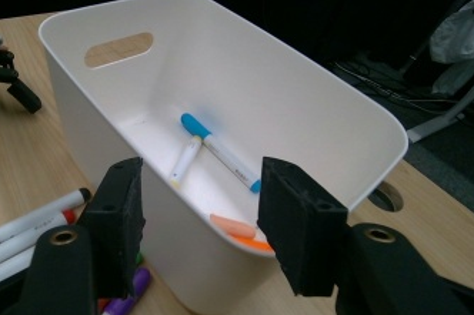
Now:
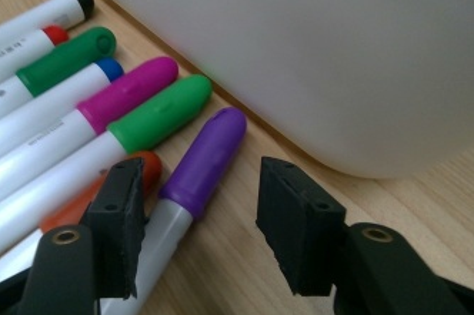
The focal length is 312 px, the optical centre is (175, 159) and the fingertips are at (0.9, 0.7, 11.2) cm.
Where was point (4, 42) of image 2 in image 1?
[42, 219]
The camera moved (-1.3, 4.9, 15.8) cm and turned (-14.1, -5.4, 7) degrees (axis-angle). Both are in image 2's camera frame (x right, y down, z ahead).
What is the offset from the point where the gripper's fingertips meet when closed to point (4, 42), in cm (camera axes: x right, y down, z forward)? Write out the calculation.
Same point in image 1: (42, 219)
Lens distortion: small
With the camera's turn undone = (42, 219) rotated by (14.1, 5.4, -7) degrees = (81, 154)
Parallax in y = 154 - 42 = 112 px
Pixels from centre = 154 - 159 = -5 px
Depth = (focal length * move down - pixels from centre * move ahead) / parallax = (312 * 4.9 - (-5) * 15.8) / 112 = (1528.8 - (-79)) / 112 = 1607.8 / 112 = 14.4 cm
Right of the camera = (x - centre x) * depth / focal length = (4 - 175) * 14.4 / 312 = -7.9 cm
Down from the camera = (y - centre y) * depth / focal length = (42 - 159) * 14.4 / 312 = -5.4 cm
From the fingertips = (right, down, depth) - fingertips = (-7.9, -5.4, 14.4) - (0.9, 0.7, 11.2) = (-8.8, -6.1, 3.2) cm
Would the fingertips close on that exact spot? no
